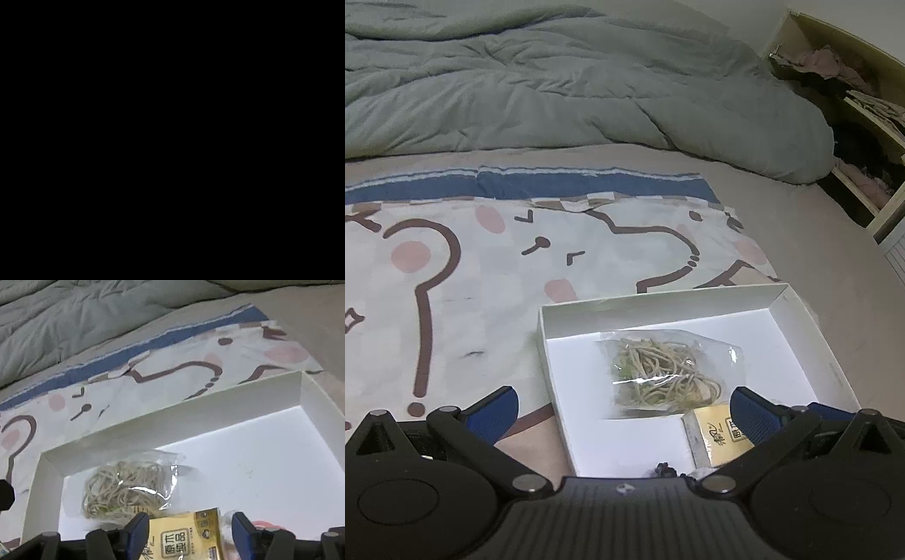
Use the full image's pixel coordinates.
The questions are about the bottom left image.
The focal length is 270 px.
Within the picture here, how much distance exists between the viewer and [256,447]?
27.1 cm

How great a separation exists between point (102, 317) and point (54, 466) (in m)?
0.421

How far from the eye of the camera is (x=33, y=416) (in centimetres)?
43.2

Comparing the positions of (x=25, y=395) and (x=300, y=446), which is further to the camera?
(x=25, y=395)

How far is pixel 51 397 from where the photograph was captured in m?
0.450

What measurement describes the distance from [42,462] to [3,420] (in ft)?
0.795

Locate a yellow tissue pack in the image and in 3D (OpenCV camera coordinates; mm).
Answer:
(183,547), at (8, 96, 188)

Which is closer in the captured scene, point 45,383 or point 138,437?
point 138,437

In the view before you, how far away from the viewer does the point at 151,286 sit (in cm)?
59.5

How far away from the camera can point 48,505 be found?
0.891ft

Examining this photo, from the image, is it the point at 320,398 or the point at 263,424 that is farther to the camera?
the point at 263,424

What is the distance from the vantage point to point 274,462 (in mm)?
251

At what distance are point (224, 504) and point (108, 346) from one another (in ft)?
1.534

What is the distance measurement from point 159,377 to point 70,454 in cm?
17.7

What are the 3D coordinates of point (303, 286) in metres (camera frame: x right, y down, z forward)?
(0.330, -0.360, 0.589)

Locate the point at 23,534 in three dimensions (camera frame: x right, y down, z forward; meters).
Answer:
(-0.147, 0.105, 0.217)

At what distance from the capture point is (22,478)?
1.111 ft

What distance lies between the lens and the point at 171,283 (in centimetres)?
59.2
